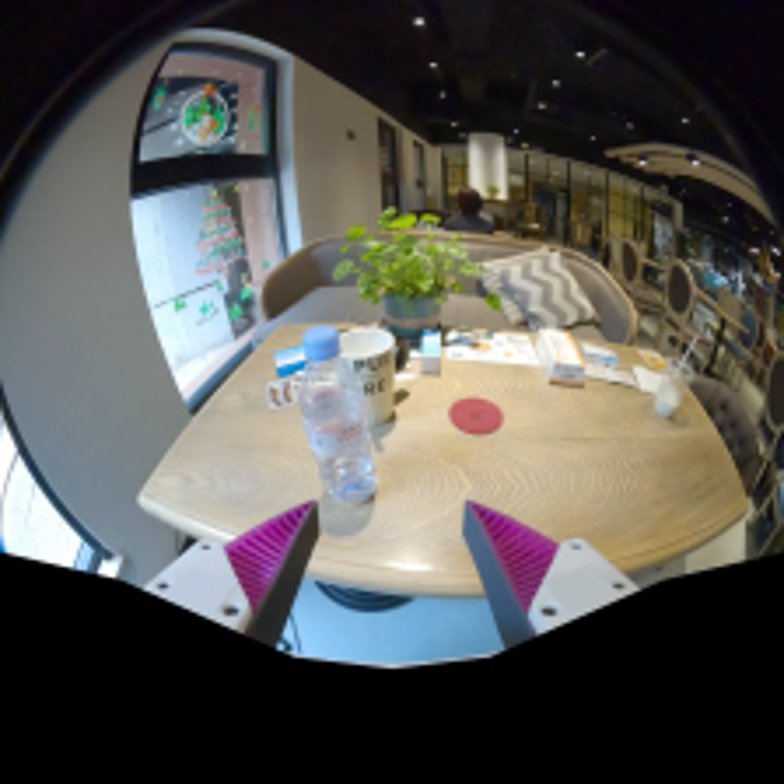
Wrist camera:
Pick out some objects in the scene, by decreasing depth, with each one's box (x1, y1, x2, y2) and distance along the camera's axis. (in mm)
1. wooden chair: [620, 238, 665, 336], 2095 mm
2. grey sofa: [259, 234, 637, 343], 1542 mm
3. patterned cushion: [483, 245, 550, 326], 1393 mm
4. patterned cushion: [500, 252, 598, 329], 1237 mm
5. small blue white box: [420, 332, 441, 374], 612 mm
6. small blue white box: [273, 346, 308, 378], 600 mm
7. green potted plant: [332, 206, 480, 340], 589 mm
8. white cardboard box: [536, 329, 584, 385], 550 mm
9. red round coaster: [448, 399, 504, 434], 486 mm
10. white mug: [340, 329, 396, 427], 397 mm
11. clear plastic water bottle: [298, 326, 378, 504], 269 mm

